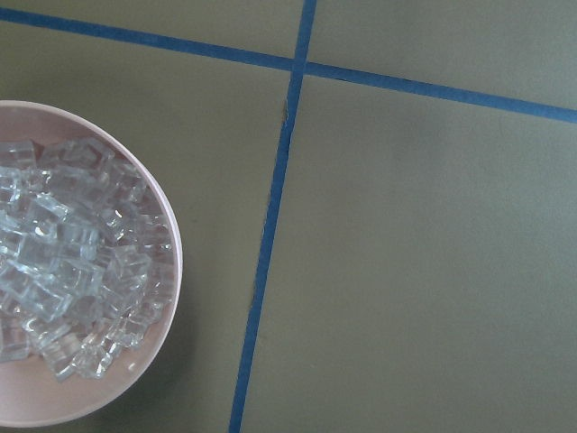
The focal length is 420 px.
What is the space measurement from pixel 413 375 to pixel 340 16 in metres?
0.307

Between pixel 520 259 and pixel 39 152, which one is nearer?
pixel 39 152

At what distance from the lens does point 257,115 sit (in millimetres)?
343

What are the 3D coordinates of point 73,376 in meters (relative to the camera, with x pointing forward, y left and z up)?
(0.296, 0.154, -0.115)

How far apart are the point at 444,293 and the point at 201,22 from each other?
0.990 feet

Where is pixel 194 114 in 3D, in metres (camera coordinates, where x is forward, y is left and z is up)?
(0.342, 0.078, 0.083)

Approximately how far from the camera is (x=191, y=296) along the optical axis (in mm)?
352

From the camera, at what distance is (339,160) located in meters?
0.346

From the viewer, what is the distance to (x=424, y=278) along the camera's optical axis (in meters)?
0.353

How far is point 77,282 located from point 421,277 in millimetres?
268

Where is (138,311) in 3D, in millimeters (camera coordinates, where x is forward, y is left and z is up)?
(299, 108, -69)

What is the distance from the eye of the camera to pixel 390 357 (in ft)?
1.171

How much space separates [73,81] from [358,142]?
239 mm

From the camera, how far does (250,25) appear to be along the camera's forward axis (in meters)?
0.338

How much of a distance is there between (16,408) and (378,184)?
305 millimetres

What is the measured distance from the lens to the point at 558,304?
1.165 ft

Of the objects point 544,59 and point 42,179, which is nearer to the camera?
point 42,179

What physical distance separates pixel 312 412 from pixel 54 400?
0.656 ft

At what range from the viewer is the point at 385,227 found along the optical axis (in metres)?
0.350

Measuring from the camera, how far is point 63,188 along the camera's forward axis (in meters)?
0.292

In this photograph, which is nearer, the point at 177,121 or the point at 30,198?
the point at 30,198
